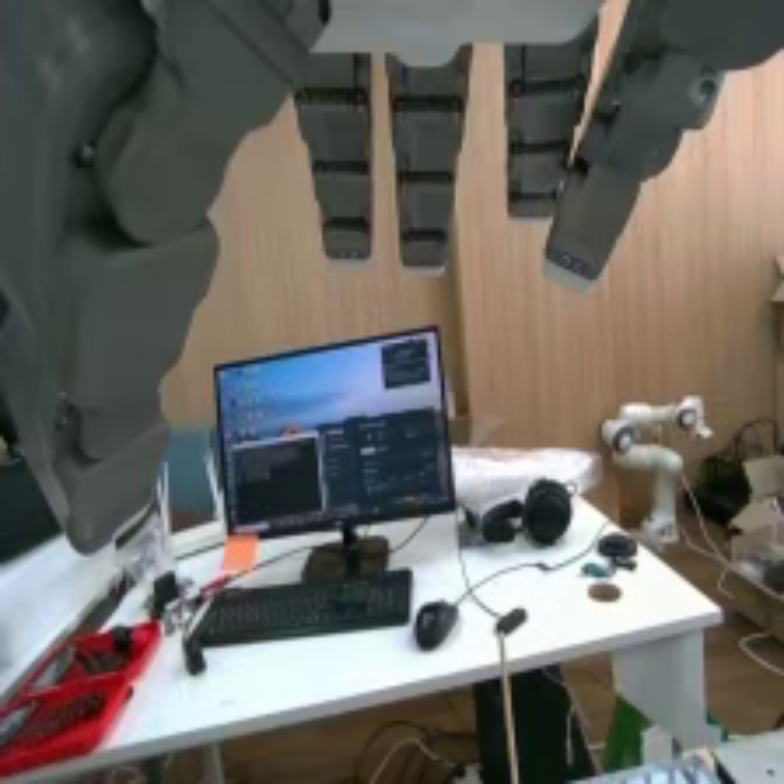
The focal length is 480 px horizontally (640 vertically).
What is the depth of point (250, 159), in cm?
274.8
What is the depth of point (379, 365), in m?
1.110
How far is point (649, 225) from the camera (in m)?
2.757
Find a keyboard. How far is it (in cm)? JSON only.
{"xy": [302, 610], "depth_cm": 96.2}
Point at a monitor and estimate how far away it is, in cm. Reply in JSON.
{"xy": [334, 439], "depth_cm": 111.5}
